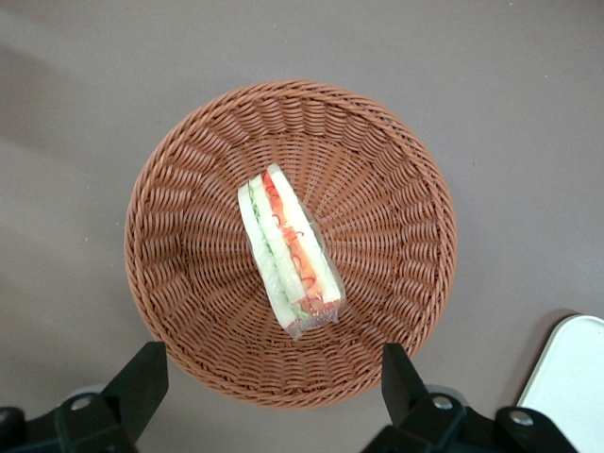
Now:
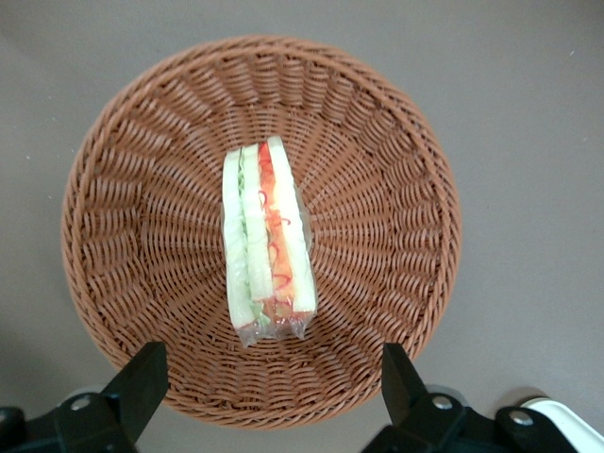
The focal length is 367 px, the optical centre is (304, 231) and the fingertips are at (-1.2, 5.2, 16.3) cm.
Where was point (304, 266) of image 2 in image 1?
[323, 266]
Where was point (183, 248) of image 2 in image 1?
[226, 275]
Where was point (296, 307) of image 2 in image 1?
[326, 299]
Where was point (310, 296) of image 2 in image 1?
[334, 288]
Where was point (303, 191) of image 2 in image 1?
[308, 201]
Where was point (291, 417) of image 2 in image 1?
[352, 387]
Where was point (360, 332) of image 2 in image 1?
[392, 302]
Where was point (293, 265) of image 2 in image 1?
[314, 268]
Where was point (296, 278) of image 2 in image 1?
[319, 277]
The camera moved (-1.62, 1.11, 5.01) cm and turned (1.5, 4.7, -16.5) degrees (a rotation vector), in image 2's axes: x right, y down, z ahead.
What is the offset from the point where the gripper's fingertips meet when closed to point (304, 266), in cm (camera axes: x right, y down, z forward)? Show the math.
Match in image 1: (323, 266)
Lens distortion: small
Corrected for the turn = (323, 266) rotated by (-1.5, -4.7, 16.5) degrees = (281, 275)
Shift in x = 281 - 304 = -23 px
Pixels from centre = 281 - 304 = -23 px
Depth = (focal length × move right - pixels from centre × move ahead) / shift = (367 × (-1.62) - (-23) × 5.01) / (-23) = (-594.54 - (-115.23)) / (-23) = -479.31 / (-23) = 20.8 cm
Right of the camera = (x - centre x) × depth / focal length = (304 - 304) × 20.8 / 367 = 0.0 cm
Down from the camera = (y - centre y) × depth / focal length = (266 - 231) × 20.8 / 367 = 2.0 cm
From the fingertips = (right, down, depth) - fingertips = (0.0, 2.0, 20.8) - (-1.2, 5.2, 16.3) = (1.2, -3.2, 4.5) cm
Is that point where the fingertips would close? no
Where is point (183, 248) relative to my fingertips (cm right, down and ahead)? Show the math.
Match in image 1: (226, 275)
Lens distortion: small
Corrected for the turn = (226, 275) rotated by (-1.5, -4.7, 16.5) degrees = (183, 257)
Shift in y = 257 - 248 = 9 px, too small to triangulate
Depth ≈ 30.5 cm
Right of the camera = (x - centre x) × depth / focal length = (183 - 304) × 30.5 / 367 = -10.1 cm
Down from the camera = (y - centre y) × depth / focal length = (248 - 231) × 30.5 / 367 = 1.4 cm
From the fingertips = (right, down, depth) - fingertips = (-10.1, 1.4, 30.5) - (-1.2, 5.2, 16.3) = (-8.9, -3.8, 14.2) cm
Is that point where the fingertips would close? no
